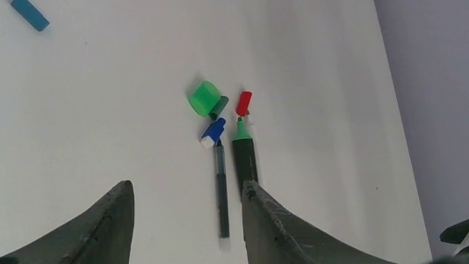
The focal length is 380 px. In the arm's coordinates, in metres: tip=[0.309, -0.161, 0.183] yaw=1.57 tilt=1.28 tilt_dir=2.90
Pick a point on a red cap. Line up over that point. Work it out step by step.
Red cap: pixel (245, 98)
Where the gripper would land: (43, 224)
Offset right in the image ≈ 0.213 m
Offset up in the image ≈ 0.158 m
Image right, in the arm's axes = (cos(yaw), sin(yaw)) = (cos(1.57), sin(1.57)) = (0.001, 1.000)
Image up, in the arm's axes = (-sin(yaw), cos(yaw)) = (-1.000, 0.001)
Move = offset right × image right + offset up × image up = 0.213 × (0.001, 1.000) + 0.158 × (-1.000, 0.001) = (-0.158, 0.213) m
Goal = tip + move = (0.309, -0.161) + (-0.158, 0.213) = (0.151, 0.052) m
Length of the move = √((-0.158)² + 0.213²) = 0.265 m
Lined up before the move (within 0.02 m)? 0.265 ≥ 0.02, so no
